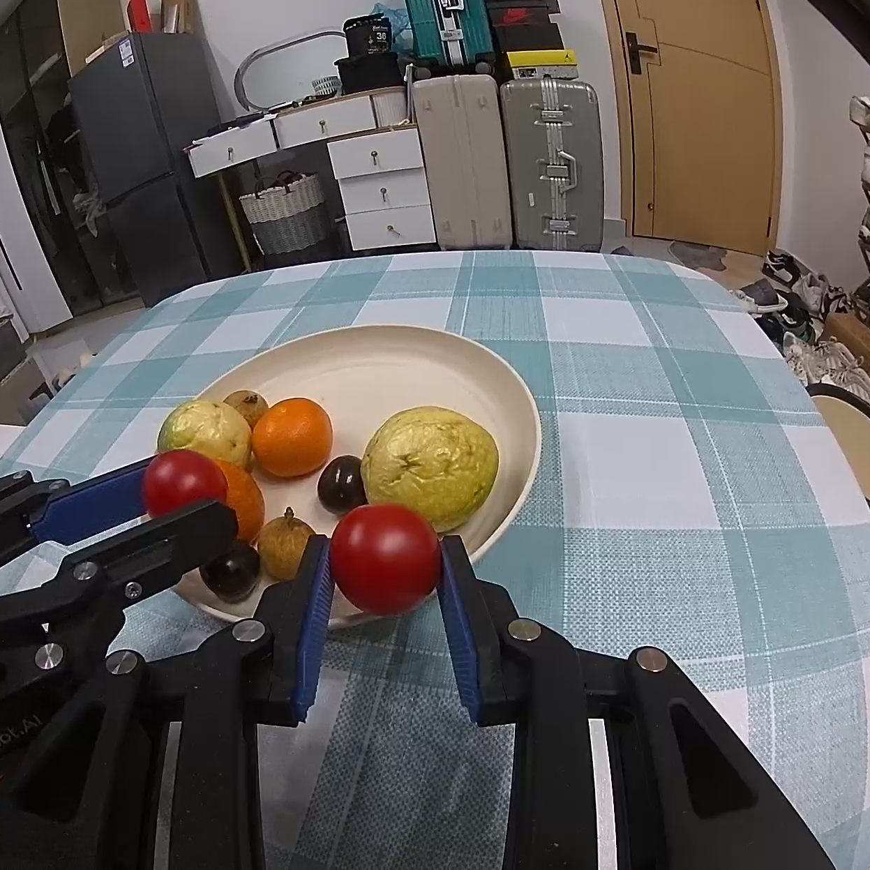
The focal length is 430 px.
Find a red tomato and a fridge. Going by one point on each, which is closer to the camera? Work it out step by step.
Red tomato: at (384, 550), depth ~ 10.4 cm
Fridge: at (148, 194), depth ~ 169.7 cm
Compare the depths: 10.4 < 169.7
Answer: red tomato
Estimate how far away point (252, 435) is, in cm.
20.0
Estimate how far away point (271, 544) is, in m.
0.153
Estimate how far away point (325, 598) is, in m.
0.100
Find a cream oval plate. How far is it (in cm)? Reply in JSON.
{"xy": [365, 374], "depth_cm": 26.2}
